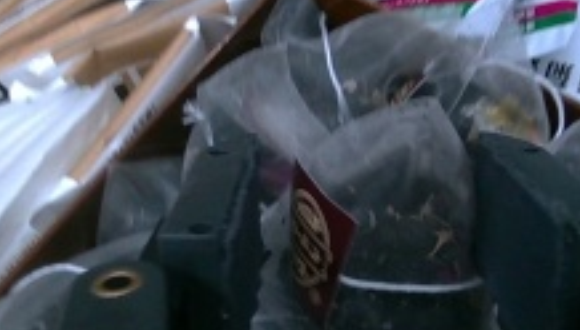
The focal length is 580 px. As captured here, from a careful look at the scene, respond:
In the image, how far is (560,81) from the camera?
0.14 metres

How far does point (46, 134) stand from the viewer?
130 millimetres

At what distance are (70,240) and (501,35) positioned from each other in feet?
0.34

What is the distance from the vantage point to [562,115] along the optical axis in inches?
4.66

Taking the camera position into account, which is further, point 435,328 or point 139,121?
point 139,121

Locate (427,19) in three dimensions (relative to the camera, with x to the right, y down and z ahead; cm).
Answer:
(3.7, -3.9, 15.2)

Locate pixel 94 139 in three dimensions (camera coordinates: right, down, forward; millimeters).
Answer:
(-44, -6, 132)

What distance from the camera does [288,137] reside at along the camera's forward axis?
0.10 metres

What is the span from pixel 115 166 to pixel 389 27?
0.07 meters

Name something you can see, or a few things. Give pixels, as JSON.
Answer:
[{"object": "clear mesh tea bag", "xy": [381, 219]}]

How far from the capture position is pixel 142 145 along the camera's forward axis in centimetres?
12.9

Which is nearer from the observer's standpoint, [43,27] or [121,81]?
[121,81]

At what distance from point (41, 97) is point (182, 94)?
0.03 meters

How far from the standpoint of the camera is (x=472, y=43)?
122mm

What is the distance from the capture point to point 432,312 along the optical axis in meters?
0.10

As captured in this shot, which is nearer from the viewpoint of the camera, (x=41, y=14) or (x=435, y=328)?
(x=435, y=328)

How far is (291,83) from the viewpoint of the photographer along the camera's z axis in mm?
122

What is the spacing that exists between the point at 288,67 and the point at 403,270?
5.1 cm
